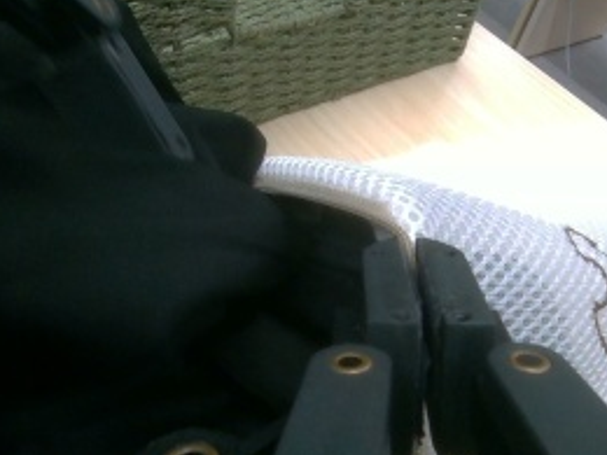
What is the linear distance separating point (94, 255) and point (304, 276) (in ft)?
0.173

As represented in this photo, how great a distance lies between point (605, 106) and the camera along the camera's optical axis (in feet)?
5.174

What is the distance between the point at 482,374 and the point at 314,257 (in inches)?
3.25

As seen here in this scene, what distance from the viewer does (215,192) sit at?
0.418 ft

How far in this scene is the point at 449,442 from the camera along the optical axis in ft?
0.247

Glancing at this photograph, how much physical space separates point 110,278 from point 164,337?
0.089 ft

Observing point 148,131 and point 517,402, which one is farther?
point 148,131

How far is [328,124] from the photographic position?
1.225ft

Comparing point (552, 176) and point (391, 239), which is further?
point (552, 176)

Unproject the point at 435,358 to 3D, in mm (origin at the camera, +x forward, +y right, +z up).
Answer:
(77, 21, -21)

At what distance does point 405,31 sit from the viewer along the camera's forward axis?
0.381 metres

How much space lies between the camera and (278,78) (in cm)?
34.6

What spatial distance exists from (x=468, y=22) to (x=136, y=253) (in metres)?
0.394

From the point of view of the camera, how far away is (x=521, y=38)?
1.625 metres

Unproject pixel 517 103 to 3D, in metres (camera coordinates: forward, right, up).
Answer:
(0.416, 0.181, 0.105)

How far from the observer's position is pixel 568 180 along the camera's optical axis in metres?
0.355

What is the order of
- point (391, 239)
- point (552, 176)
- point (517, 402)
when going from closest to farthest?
point (517, 402) → point (391, 239) → point (552, 176)

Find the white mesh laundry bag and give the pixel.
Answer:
(568, 234)
